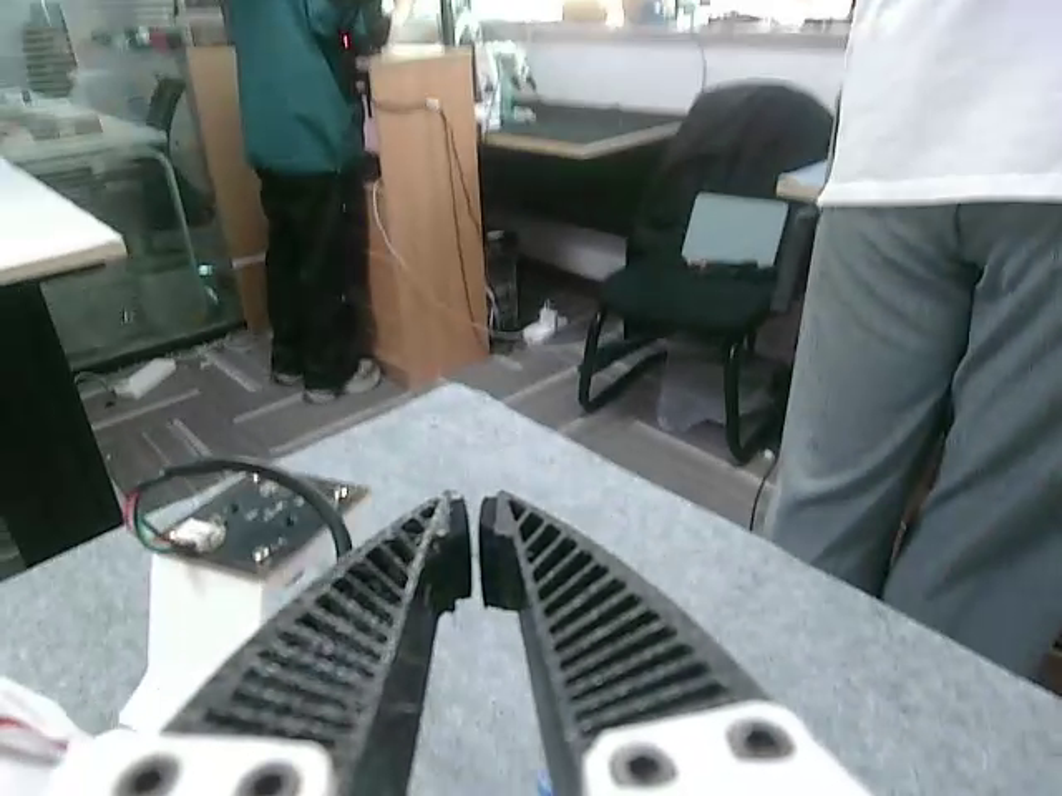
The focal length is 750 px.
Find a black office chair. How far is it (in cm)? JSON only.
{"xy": [722, 184], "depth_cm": 163.7}
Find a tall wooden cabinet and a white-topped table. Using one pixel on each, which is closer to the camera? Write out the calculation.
Tall wooden cabinet: pixel (418, 199), depth ≈ 179.4 cm
White-topped table: pixel (50, 224), depth ≈ 113.3 cm
Depths: 113.3 < 179.4
Closer: white-topped table
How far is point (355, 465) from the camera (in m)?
0.629
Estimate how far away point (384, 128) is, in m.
1.669
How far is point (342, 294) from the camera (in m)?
1.861
